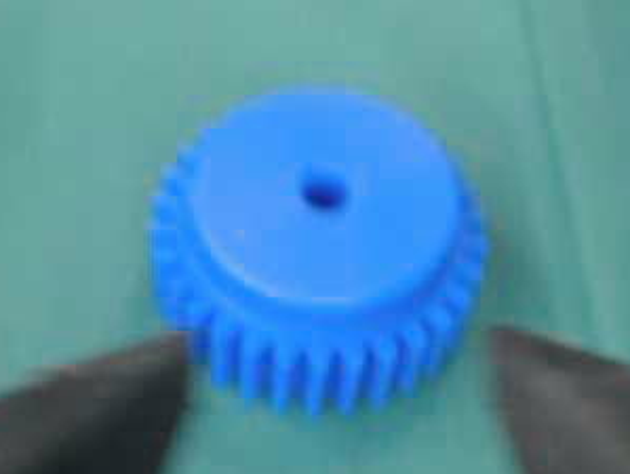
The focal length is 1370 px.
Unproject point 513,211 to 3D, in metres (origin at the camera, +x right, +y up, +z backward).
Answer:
(0.064, 0.008, -0.444)

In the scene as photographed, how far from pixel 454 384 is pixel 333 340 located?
53mm

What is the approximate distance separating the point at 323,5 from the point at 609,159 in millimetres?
118

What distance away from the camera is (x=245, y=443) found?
38.3 cm

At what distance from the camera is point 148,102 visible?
0.464 m

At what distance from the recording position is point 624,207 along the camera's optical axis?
1.471 ft

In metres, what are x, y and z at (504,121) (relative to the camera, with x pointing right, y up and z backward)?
(0.065, 0.040, -0.469)

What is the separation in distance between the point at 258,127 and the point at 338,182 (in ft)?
0.090

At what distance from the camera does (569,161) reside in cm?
46.0

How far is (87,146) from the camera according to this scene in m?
0.450

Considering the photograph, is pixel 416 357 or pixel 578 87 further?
pixel 578 87

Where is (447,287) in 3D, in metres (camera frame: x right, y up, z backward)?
(0.036, -0.014, -0.374)

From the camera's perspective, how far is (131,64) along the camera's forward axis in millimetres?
474

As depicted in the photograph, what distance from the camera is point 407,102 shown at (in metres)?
0.472

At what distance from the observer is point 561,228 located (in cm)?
44.0

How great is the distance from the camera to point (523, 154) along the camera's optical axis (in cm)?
46.0

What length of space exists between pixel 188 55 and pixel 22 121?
6.2cm

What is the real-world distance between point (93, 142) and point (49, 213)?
0.109 feet

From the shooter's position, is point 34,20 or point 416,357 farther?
point 34,20

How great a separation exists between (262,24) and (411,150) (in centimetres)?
12.2
